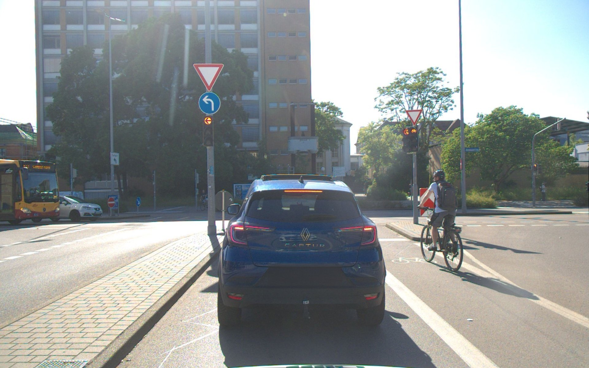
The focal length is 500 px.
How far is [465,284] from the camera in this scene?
765cm

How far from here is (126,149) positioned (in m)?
48.0

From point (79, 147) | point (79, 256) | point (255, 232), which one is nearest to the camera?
point (255, 232)

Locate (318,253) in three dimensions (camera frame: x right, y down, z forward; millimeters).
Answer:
(187, 673, 4848)

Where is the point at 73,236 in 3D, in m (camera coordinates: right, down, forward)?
(-7.53, 1.76, 16.53)

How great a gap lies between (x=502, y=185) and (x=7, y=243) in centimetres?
5100

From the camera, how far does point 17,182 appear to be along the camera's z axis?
2304 centimetres

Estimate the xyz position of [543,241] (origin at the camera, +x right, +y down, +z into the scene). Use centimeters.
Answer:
(634, 150, 1284)

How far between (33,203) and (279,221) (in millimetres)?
22605

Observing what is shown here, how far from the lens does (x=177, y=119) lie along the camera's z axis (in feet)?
164

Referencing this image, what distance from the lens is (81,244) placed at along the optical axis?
13.6m

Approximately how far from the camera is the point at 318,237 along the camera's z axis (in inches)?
190

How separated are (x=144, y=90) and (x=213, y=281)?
44702mm

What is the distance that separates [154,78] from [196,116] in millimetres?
5558

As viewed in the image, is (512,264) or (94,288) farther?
(512,264)

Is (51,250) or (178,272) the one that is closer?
(178,272)

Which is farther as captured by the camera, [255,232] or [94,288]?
[94,288]

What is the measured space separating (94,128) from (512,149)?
39.1 metres

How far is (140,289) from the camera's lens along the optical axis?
6.60 m

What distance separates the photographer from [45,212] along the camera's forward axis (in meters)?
24.4

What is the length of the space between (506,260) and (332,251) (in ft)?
21.1

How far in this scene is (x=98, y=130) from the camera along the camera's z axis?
49.3 meters

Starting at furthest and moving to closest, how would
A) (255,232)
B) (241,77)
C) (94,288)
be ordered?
1. (241,77)
2. (94,288)
3. (255,232)
